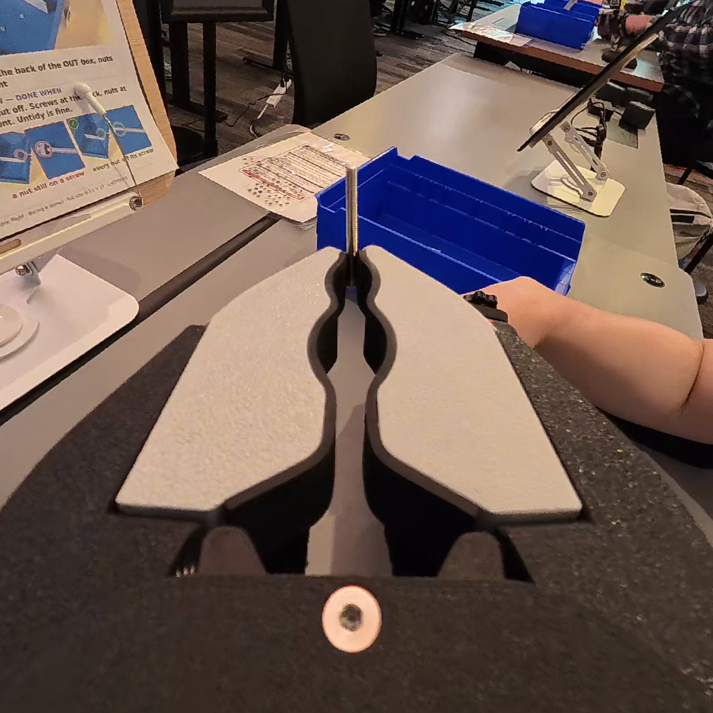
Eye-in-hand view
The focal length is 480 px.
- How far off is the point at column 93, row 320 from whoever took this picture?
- roughly 46.6 cm
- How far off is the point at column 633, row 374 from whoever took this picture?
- roughly 46.0 cm
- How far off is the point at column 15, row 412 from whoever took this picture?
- roughly 39.9 cm
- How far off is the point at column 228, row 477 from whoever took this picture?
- roughly 7.1 cm
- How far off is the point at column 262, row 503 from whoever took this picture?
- roughly 7.0 cm
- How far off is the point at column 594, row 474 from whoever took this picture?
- roughly 7.2 cm
